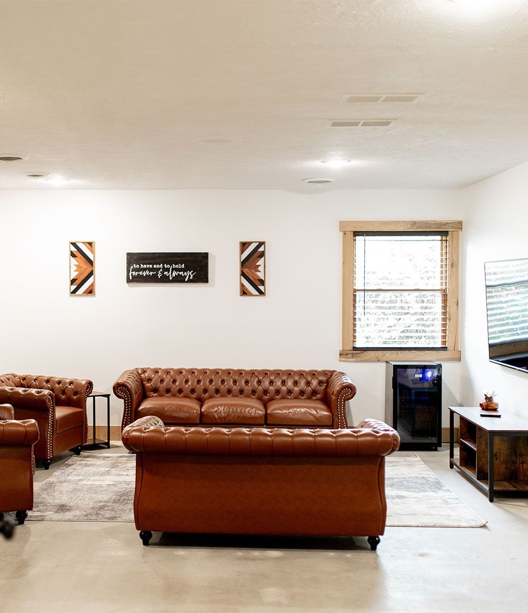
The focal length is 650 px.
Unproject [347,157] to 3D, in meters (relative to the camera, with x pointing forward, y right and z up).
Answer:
(6.11, 0.78, 1.39)

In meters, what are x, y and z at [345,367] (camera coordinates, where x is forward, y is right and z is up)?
(8.05, 1.00, -0.74)

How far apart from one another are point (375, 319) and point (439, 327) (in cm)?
80

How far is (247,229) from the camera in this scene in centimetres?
809

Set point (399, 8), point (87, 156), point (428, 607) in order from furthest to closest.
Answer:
point (87, 156), point (428, 607), point (399, 8)

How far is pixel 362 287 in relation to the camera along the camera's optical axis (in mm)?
8102

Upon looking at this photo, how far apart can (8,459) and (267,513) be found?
1958 mm

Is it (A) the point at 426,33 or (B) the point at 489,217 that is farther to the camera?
(B) the point at 489,217

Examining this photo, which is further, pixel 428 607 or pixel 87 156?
pixel 87 156

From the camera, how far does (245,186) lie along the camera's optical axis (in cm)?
786

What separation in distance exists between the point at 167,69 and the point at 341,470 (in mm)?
2719

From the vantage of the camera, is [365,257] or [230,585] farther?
[365,257]

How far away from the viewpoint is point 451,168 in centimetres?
663

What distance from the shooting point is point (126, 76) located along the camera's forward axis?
3.73 meters

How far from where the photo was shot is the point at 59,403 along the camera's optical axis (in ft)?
24.4

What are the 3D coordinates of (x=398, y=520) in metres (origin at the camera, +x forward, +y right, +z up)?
(5.15, 1.06, -1.68)

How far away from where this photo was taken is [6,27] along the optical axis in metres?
3.02

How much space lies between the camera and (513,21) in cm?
296

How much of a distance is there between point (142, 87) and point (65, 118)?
1.04 meters

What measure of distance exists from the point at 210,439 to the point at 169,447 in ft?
0.91

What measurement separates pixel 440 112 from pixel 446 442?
4.77 metres

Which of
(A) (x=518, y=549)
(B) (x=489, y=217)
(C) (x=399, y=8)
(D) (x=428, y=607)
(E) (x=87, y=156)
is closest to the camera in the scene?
(C) (x=399, y=8)

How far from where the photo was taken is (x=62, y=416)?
6836mm
